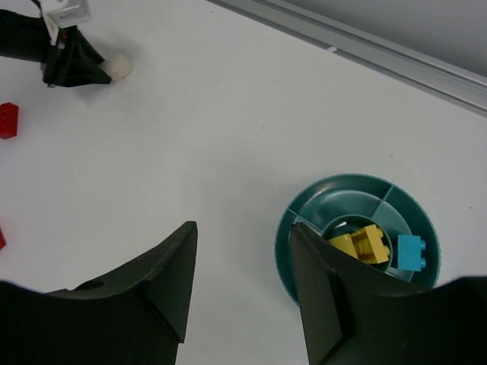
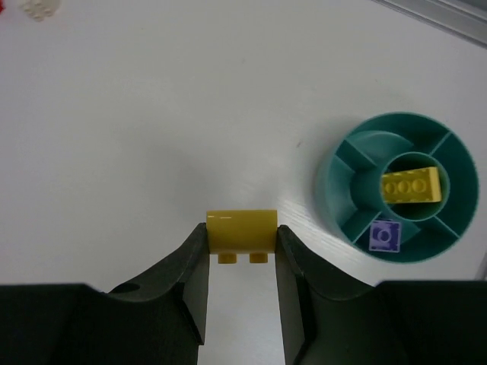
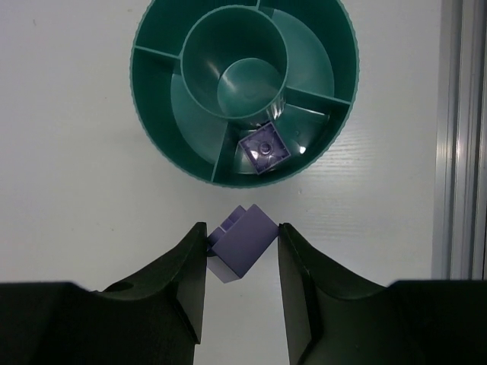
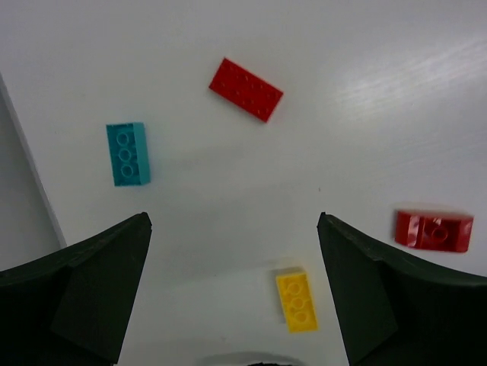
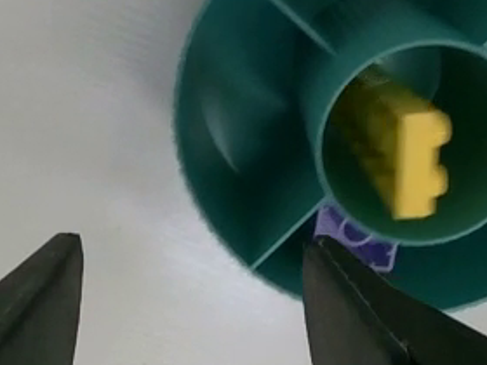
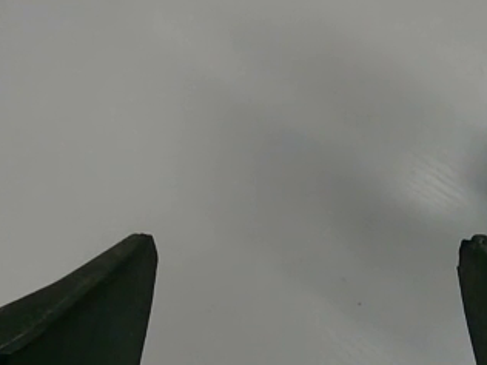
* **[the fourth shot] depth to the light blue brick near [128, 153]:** 300 mm.
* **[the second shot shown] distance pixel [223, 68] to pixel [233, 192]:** 164 mm.
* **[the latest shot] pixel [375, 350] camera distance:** 378 mm.
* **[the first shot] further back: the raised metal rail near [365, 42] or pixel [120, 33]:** Pixel [120, 33].
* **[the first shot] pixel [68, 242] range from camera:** 481 mm.
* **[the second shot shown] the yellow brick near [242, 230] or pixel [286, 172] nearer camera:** The yellow brick near [242, 230].
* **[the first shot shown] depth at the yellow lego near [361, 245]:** 271 mm.
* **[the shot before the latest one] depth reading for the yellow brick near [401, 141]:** 196 mm.
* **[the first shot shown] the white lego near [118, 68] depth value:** 503 mm.
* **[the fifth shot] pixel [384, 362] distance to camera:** 85 mm.
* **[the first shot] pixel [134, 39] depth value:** 534 mm.
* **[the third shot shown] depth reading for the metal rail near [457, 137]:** 273 mm.
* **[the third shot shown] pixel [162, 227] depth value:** 310 mm.
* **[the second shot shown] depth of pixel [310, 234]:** 383 mm.
